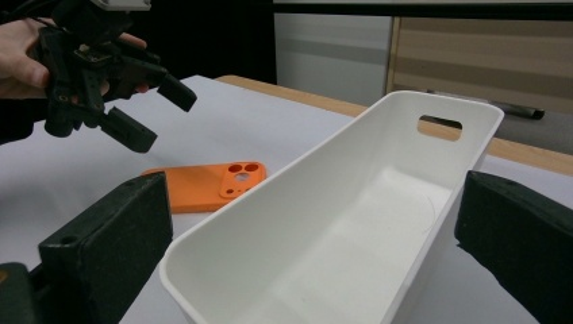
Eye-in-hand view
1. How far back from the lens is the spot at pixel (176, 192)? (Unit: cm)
In camera coordinates, the spot at pixel (176, 192) has a depth of 31.4 cm.
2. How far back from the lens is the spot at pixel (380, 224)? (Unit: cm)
Looking through the camera, the spot at pixel (380, 224) is about 26.9 cm away.
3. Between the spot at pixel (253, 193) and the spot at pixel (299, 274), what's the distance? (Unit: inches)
The segment joining the spot at pixel (253, 193) and the spot at pixel (299, 274) has a length of 3.7 in.
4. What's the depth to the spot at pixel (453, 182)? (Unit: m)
The depth of the spot at pixel (453, 182) is 0.300 m.
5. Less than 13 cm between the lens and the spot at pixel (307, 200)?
No
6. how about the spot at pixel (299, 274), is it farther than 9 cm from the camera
Yes
